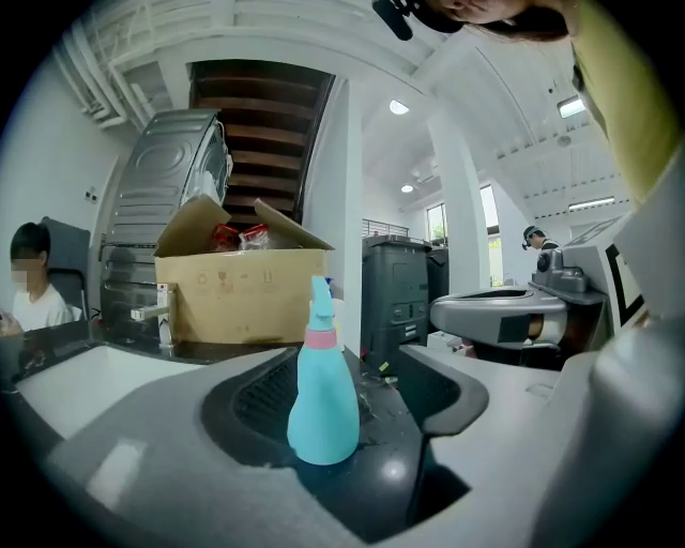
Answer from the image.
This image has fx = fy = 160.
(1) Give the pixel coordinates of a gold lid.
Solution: not in this picture
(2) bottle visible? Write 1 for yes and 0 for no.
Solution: 1
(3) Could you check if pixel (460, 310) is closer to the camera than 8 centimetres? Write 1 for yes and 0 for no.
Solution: 0
